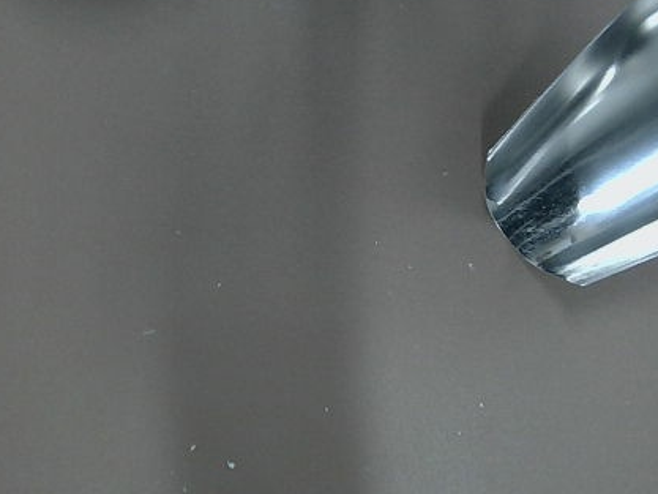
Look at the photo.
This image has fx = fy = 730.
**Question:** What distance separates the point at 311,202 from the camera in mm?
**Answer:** 326

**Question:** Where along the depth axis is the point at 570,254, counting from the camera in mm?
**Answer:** 307

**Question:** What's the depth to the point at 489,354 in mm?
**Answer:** 322

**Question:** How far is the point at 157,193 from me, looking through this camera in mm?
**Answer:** 333

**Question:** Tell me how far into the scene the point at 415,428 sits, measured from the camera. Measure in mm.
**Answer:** 328

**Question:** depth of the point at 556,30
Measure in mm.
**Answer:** 310

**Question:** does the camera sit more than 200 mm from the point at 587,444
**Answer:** yes

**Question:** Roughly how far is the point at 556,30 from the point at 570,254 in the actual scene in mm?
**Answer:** 98

